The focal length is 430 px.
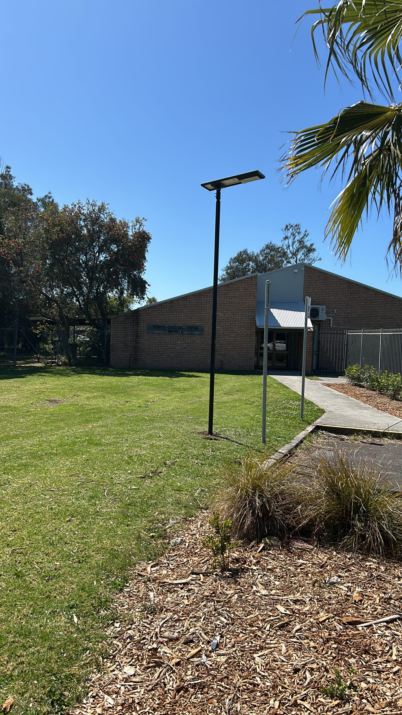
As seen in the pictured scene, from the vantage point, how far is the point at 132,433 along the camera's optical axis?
6.93m

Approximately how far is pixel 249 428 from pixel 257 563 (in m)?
4.64

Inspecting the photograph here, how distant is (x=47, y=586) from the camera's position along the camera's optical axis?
2.67m

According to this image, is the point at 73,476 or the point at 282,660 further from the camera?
the point at 73,476

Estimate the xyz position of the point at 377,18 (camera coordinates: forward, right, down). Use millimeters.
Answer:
(3572, 1477, -2838)

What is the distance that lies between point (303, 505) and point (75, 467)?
2.81 meters

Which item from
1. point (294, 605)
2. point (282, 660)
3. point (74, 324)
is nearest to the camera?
point (282, 660)

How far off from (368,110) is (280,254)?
186 ft

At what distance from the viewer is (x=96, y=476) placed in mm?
4762

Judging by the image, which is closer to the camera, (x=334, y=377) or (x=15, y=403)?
(x=15, y=403)

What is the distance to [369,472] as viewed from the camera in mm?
3764

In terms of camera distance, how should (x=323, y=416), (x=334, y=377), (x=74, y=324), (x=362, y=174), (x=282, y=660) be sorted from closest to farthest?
(x=282, y=660), (x=362, y=174), (x=323, y=416), (x=334, y=377), (x=74, y=324)

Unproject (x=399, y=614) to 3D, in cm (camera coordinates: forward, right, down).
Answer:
(244, 113, 147)

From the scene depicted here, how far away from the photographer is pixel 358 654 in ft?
6.99

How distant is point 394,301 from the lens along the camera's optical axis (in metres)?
24.7

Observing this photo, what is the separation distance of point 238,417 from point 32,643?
667cm

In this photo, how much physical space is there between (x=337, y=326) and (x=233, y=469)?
22438 millimetres

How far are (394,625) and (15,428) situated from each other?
6.44m

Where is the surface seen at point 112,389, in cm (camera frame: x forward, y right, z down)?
(1305, -270, 99)

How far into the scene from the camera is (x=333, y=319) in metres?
24.8

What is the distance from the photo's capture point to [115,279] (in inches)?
904

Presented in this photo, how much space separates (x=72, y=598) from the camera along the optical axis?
256 centimetres

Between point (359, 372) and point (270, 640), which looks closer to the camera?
point (270, 640)
